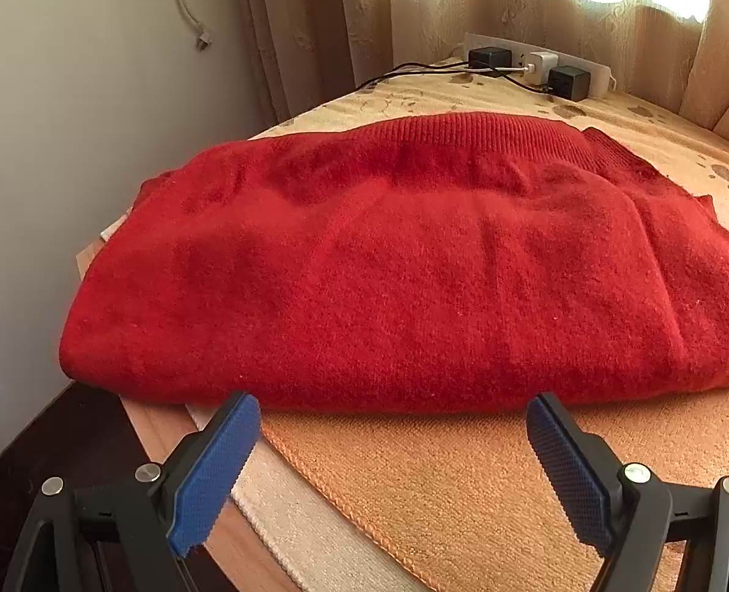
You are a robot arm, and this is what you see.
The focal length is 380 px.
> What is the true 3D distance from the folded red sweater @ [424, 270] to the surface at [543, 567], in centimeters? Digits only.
14
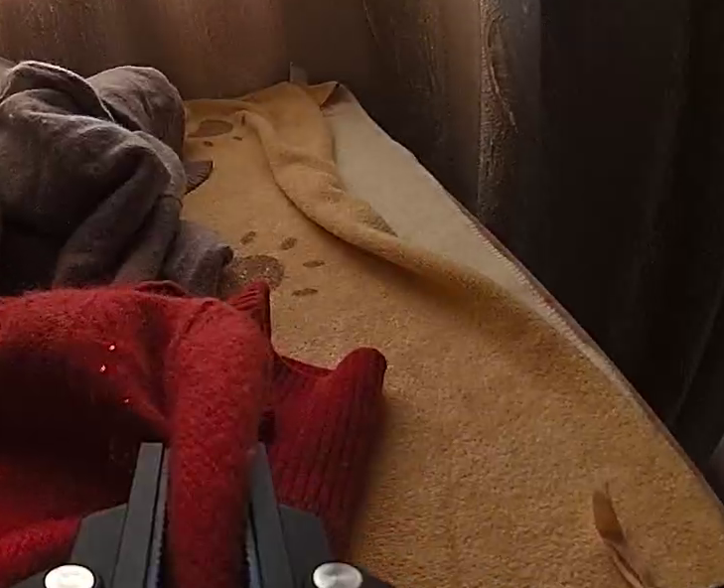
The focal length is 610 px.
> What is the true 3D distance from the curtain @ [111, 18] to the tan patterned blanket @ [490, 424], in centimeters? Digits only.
47
